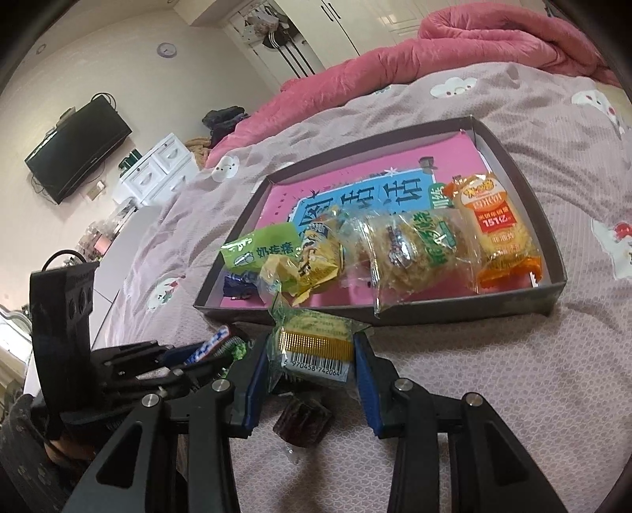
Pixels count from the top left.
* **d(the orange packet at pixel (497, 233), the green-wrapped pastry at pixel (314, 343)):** 12.0 cm
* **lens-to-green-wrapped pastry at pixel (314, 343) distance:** 10.4 cm
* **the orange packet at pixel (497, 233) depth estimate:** 10.9 cm
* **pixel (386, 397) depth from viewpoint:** 7.1 cm
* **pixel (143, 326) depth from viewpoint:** 32.6 cm
